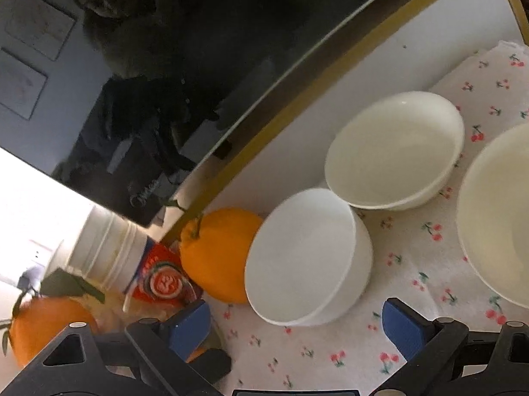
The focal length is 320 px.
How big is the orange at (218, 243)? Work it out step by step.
Real size ≈ 8.4 cm
Edge pixels: (209, 295), (225, 208)
Apparent size = √((225 - 209)² + (295 - 208)²) = 88 px
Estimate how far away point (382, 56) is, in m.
0.26
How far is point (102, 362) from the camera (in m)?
0.06
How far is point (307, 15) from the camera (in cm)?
19.3
